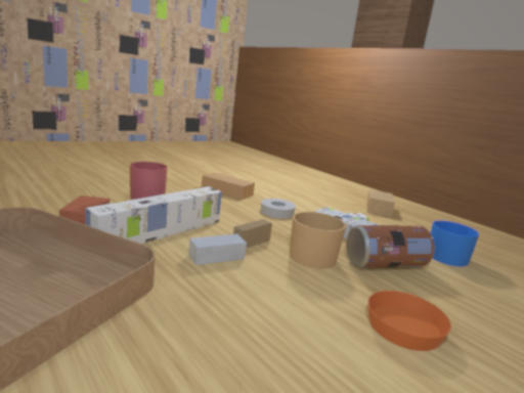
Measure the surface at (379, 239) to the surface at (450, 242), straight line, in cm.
~16 cm.
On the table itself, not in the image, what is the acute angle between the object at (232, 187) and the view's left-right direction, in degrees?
~29°.
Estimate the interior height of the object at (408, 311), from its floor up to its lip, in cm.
~2 cm.
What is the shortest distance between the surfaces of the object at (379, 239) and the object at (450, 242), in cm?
~4 cm.
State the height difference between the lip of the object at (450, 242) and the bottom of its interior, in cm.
~5 cm.
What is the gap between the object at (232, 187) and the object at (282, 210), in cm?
~6 cm.
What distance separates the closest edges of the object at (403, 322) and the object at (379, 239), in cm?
~7 cm.
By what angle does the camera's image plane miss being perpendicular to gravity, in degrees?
~73°.
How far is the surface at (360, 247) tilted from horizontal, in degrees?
~90°.
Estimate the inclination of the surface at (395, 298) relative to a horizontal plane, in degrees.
~76°.
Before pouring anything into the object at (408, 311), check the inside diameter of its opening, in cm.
~9 cm.
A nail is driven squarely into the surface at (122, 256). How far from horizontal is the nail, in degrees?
~0°.
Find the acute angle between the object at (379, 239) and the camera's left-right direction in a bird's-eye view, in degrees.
~16°.
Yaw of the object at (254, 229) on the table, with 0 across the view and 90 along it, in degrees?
~47°.
